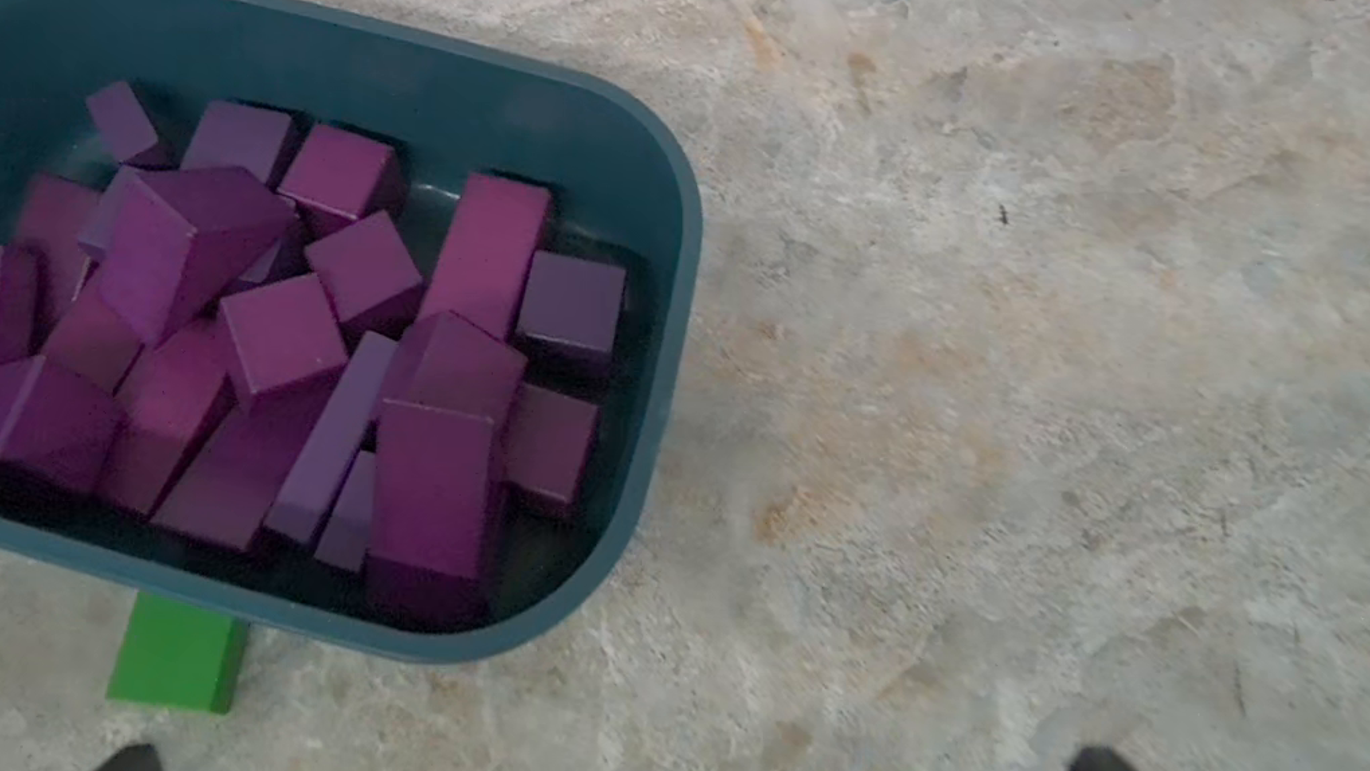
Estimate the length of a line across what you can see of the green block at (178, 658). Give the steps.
True size ≈ 3.2 cm
Edge pixels: (122, 643), (236, 674)
Size in the image = sqrt((236 - 122)^2 + (674 - 643)^2) = 118 px
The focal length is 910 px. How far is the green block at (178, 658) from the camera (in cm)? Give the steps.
Depth = focal length * true size / size in the image = 910 * 3.2 / 118 = 24.7 cm
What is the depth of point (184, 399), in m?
0.275
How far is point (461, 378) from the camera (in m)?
0.267
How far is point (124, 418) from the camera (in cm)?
27.2
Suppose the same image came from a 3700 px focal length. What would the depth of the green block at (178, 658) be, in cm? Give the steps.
Depth = focal length * true size / size in the image = 3700 * 3.2 / 118 = 100.3 cm
